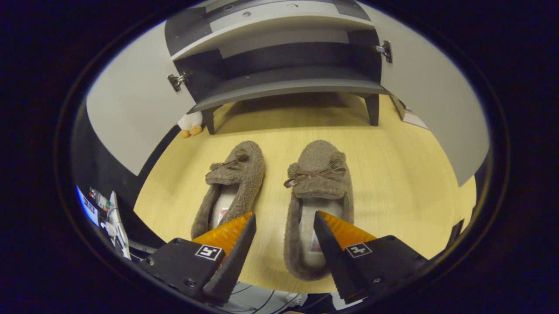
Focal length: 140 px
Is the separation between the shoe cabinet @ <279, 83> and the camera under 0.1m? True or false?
False.

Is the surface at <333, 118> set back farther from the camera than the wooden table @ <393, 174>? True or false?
True.

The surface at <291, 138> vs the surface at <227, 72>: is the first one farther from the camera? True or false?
False.

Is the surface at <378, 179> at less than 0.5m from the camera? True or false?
True.

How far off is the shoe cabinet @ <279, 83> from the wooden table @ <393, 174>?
0.336m.

